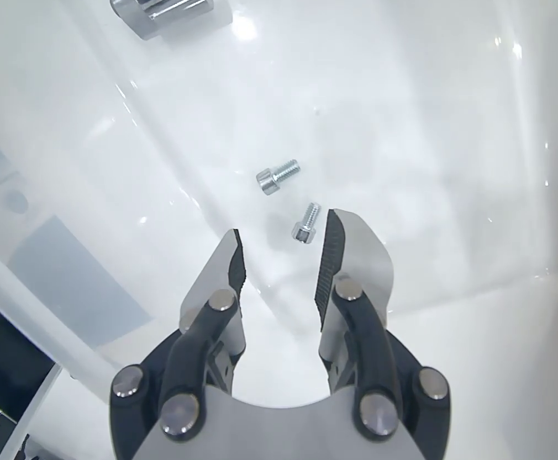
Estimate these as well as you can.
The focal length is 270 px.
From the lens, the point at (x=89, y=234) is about 20.4 cm away.
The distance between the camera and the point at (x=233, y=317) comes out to 8.5 cm.
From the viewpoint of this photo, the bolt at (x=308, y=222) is 16.3 cm away.
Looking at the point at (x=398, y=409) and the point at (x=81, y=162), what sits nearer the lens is the point at (x=398, y=409).
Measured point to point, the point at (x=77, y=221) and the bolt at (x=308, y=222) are 16.8 cm apart.
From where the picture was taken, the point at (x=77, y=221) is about 20.0 cm away.
